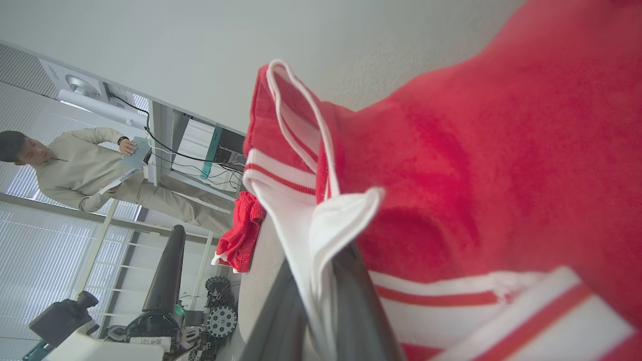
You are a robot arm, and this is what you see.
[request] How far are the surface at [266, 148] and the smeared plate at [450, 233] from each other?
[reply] No smeared plate in view, so I can't say.
[request] Give a pixel on the person, and its distance along the optical axis in meters.
[reply] [75, 165], 1.54m
